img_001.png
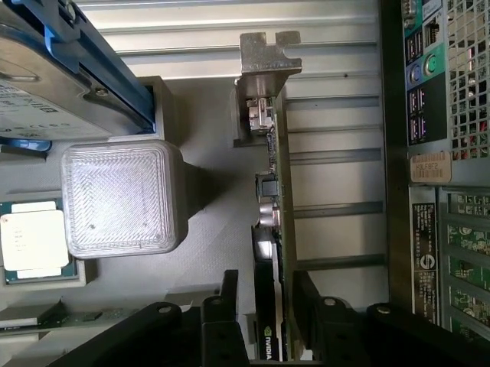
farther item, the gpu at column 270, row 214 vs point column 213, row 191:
point column 213, row 191
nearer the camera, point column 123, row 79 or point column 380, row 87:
point column 123, row 79
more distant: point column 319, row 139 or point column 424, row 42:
point column 319, row 139
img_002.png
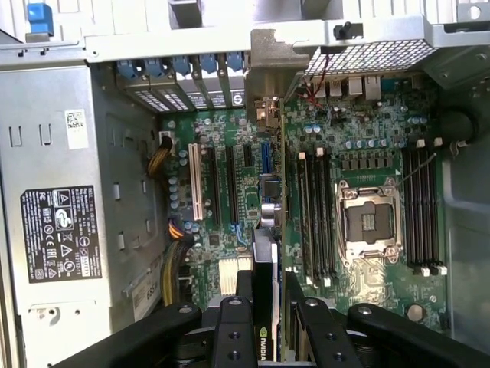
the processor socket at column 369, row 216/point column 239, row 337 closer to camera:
point column 239, row 337
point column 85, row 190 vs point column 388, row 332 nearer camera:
point column 388, row 332
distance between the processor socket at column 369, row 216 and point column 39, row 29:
35.0 centimeters
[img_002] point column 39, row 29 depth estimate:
20.0 centimeters
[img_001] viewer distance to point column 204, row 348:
8.1 centimeters
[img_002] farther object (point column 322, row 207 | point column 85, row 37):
point column 322, row 207
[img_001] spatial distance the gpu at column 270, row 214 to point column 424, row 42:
14.2 centimeters
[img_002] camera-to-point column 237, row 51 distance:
19.7 centimeters
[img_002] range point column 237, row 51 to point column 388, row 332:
17.7 centimeters
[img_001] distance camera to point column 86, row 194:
7.4 centimeters
